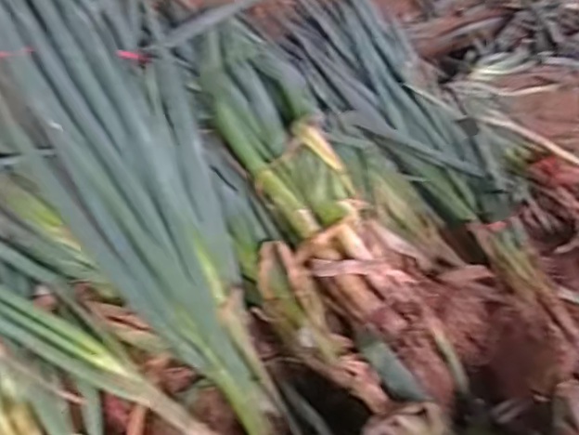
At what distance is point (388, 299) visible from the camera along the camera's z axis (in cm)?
78.7

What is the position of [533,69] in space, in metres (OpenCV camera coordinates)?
(0.667, -0.405, 1.623)

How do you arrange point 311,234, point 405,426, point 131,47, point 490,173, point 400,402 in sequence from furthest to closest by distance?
1. point 490,173
2. point 131,47
3. point 311,234
4. point 400,402
5. point 405,426

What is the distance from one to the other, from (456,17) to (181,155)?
137.5 centimetres

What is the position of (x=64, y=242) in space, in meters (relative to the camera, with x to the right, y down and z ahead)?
(-0.298, 0.033, 0.785)

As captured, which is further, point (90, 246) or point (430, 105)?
point (430, 105)

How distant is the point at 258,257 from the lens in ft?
2.761

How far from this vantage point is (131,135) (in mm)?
804

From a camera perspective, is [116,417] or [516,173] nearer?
[116,417]

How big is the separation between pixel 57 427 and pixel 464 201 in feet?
2.529

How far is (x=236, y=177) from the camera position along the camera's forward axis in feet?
3.018

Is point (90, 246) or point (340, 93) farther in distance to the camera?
point (340, 93)

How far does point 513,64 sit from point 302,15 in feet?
2.051

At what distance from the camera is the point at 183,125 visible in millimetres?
906

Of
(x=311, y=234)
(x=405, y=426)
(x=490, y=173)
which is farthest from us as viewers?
(x=490, y=173)

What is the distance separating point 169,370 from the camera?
2.501 feet

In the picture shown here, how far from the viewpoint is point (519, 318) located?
807 millimetres

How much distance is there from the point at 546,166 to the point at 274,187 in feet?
1.967

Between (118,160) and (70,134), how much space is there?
6.8 centimetres

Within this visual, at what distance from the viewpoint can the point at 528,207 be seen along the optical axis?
111.4 centimetres

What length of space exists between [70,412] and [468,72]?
45.27 inches

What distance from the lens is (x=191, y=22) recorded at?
1.018m

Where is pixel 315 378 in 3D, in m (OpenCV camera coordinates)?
(0.035, 0.219, 0.807)
